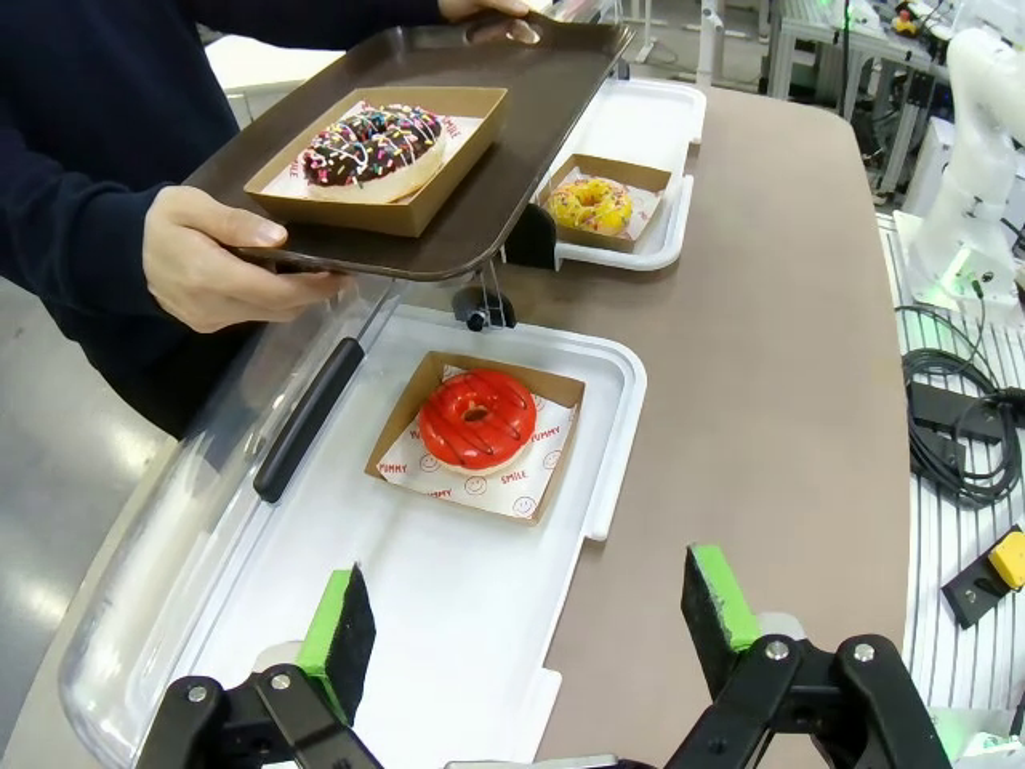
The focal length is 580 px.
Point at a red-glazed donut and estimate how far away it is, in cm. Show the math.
Pixel: (478, 420)
Endpoints: (443, 462), (513, 378)
Size in pixels = √((513 − 443)² + (462 − 378)²) = 109 px
Real size ≈ 9.0 cm
Depth = focal length × real size ÷ size in pixels = 580 × 9.0 ÷ 109 = 47.9 cm
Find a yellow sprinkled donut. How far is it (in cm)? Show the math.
Pixel: (588, 204)
Endpoints: (552, 195), (632, 212)
Size in pixels = √((632 − 552)² + (212 − 195)²) = 82 px
Real size ≈ 9.3 cm
Depth = focal length × real size ÷ size in pixels = 580 × 9.3 ÷ 82 = 65.8 cm
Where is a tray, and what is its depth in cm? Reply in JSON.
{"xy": [465, 583], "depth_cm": 40.3}
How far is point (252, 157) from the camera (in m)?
0.388
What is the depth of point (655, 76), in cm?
255.5
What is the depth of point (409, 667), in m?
0.367
